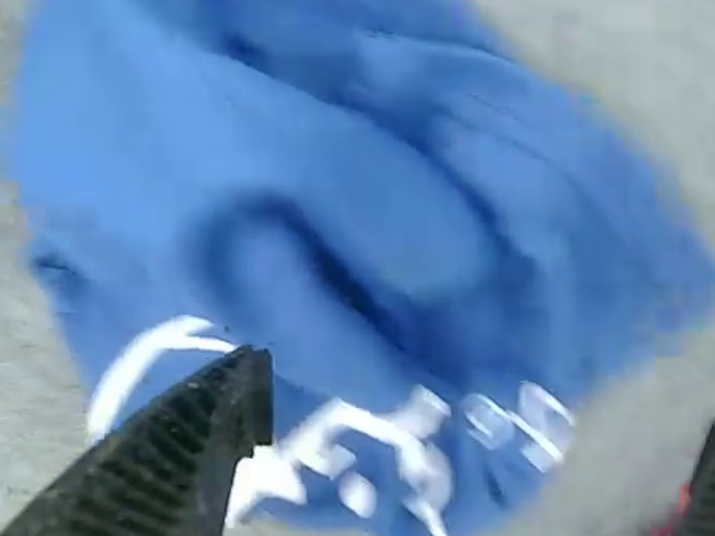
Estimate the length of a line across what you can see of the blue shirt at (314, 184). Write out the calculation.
True span ~ 17.8 cm
Edges: (89, 434), (473, 8)
Span in pixels = sqrt((473 - 89)**2 + (434 - 8)**2) = 574 px
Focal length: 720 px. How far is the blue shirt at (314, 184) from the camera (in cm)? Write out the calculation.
Distance from the camera = focal length * true span / span in pixels = 720 * 17.8 / 574 = 22.3 cm
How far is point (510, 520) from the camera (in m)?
0.25
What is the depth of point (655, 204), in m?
0.20
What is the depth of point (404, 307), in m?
0.22
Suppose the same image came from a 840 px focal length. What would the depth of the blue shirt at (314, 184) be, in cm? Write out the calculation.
Distance from the camera = focal length * true span / span in pixels = 840 * 17.8 / 574 = 26.0 cm
